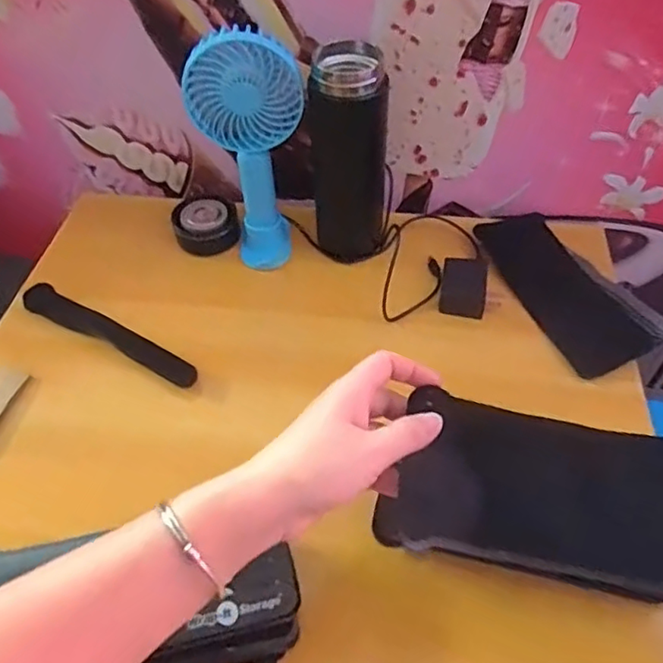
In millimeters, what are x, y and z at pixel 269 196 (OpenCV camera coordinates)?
(-62, -136, 601)

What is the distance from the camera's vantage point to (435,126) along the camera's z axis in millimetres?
639

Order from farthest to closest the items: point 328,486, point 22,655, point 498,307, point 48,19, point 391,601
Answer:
point 48,19
point 498,307
point 391,601
point 328,486
point 22,655

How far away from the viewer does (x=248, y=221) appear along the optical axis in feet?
2.029

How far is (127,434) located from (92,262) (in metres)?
0.216

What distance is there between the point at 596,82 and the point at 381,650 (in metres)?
0.544

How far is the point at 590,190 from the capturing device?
0.669m

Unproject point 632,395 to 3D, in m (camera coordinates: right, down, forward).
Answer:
(0.262, 0.056, 0.520)

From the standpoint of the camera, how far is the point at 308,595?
44.2cm

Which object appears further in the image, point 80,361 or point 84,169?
point 84,169

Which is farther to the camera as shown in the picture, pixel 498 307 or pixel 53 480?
pixel 498 307

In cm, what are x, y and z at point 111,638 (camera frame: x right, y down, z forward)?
(-9.6, 13.3, 25.9)

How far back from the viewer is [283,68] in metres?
0.521

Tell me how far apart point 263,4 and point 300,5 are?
0.118 ft

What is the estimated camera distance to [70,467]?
51.1 centimetres

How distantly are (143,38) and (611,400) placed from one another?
1.916 ft

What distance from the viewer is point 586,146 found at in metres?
0.630

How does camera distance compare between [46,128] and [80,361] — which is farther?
[46,128]

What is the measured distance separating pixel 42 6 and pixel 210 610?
623 mm

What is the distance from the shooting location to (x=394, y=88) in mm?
616

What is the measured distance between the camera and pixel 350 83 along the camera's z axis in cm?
51.8

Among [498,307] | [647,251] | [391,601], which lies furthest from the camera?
[647,251]

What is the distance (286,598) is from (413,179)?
1.580ft
